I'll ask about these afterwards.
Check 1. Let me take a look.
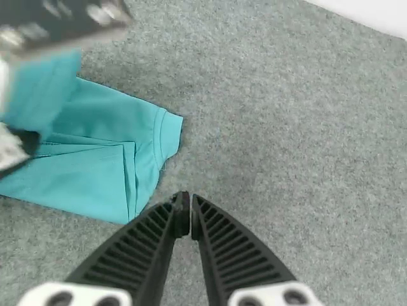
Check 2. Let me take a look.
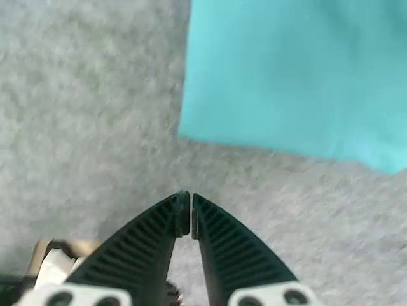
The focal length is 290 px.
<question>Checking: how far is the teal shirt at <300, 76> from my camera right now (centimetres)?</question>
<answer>18 cm</answer>
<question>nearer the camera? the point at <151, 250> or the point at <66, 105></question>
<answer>the point at <151, 250></answer>
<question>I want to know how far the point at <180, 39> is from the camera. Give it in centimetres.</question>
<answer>17 cm</answer>
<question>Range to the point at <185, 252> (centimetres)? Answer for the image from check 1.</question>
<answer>31 cm</answer>
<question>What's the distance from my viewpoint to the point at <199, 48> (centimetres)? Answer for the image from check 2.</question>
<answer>17 cm</answer>
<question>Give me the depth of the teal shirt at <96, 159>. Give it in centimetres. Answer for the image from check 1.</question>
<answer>29 cm</answer>
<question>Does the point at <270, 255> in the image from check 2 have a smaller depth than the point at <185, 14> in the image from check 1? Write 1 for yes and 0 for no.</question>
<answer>1</answer>
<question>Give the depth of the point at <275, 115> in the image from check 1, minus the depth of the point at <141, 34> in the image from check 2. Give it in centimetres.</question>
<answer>21 cm</answer>
